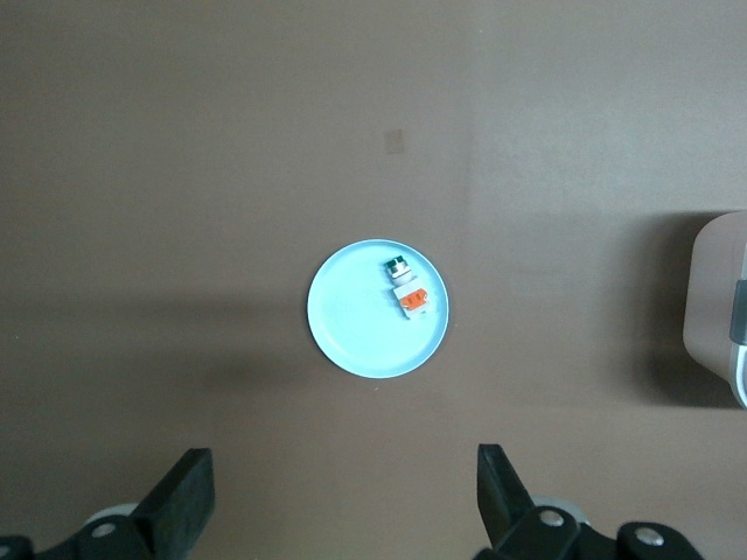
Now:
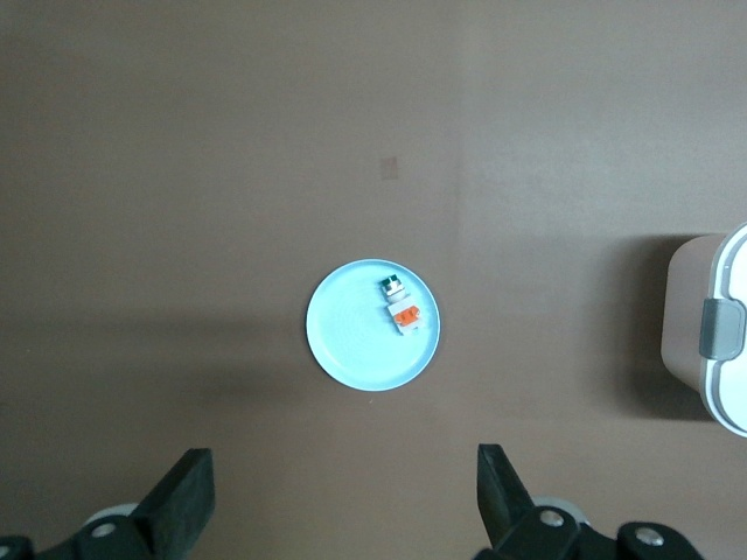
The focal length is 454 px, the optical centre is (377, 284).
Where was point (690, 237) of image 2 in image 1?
[717, 214]
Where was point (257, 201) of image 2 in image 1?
[254, 178]
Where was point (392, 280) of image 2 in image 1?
[398, 261]
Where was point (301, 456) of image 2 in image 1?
[304, 445]
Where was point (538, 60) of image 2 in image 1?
[556, 21]
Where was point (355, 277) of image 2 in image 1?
[359, 258]
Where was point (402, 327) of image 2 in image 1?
[408, 311]
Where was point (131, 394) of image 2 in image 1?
[127, 382]
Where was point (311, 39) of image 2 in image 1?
[309, 1]
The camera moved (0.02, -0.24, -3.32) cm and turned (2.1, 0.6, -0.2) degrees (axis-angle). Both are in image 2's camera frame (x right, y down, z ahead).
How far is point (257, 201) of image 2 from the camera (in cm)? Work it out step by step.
Same point in image 1: (254, 178)
Lens distortion: small
Corrected for the turn = (254, 178) rotated by (-2.1, -0.6, 0.2) degrees = (250, 195)
Parallax in x = 250 - 257 = -7 px, too small to triangulate
Depth: about 62.4 cm
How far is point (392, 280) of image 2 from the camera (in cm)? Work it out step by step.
Same point in image 1: (398, 261)
Lens distortion: small
Corrected for the turn = (398, 261) rotated by (-2.1, -0.6, 0.2) degrees = (393, 278)
Parallax in y = 278 - 280 = -2 px, too small to triangulate
Depth: about 60.5 cm
